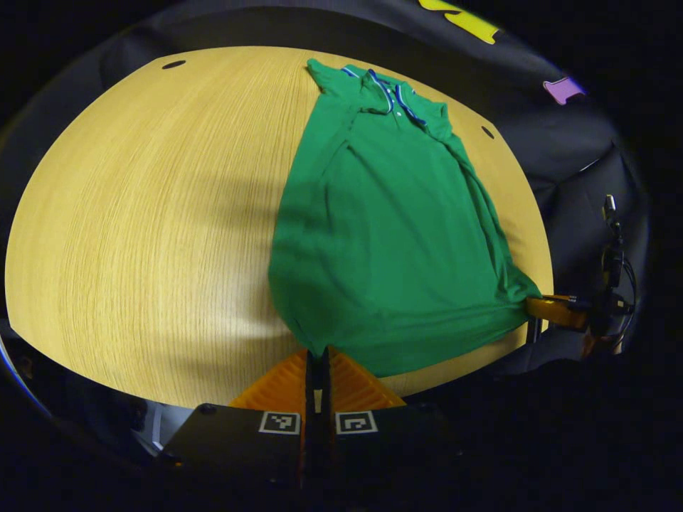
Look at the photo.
Of the shirt located at column 386, row 235 and the spot at pixel column 315, row 332, is the latter farther from the camera? (Y/N) N
Tell me how far into the scene the counter located at column 152, row 213 sits, measured from the camera. (Unit: cm) 13.8 cm
Range to the spot at pixel column 363, row 96? (Unit: cm) 26.6 cm
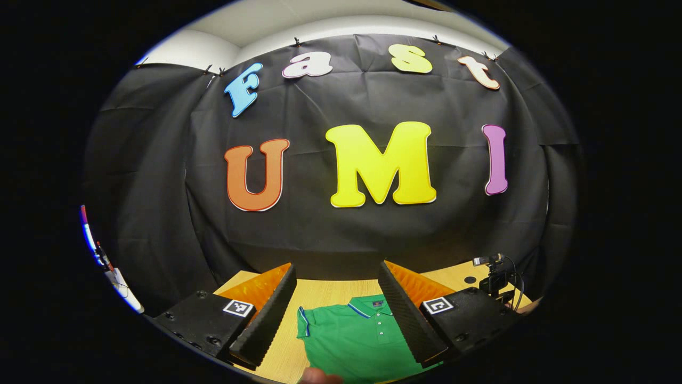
Tell me how far into the scene the spot at pixel column 425, row 190 sits, measured from the camera. (Unit: cm) 50.8 cm
Range to the spot at pixel column 392, row 229? (Unit: cm) 52.8 cm
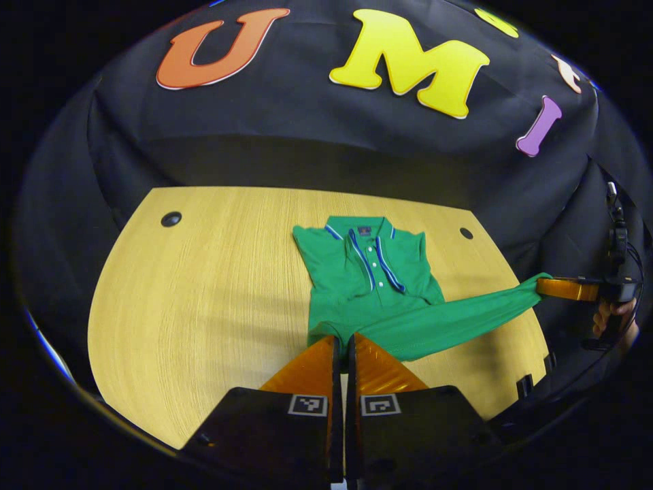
Tell me how far into the scene the green polo shirt located at column 369, row 272 sits, measured from the camera. (Unit: cm) 37.9 cm
Range to the wooden table located at column 199, row 286? (Unit: cm) 32.5 cm
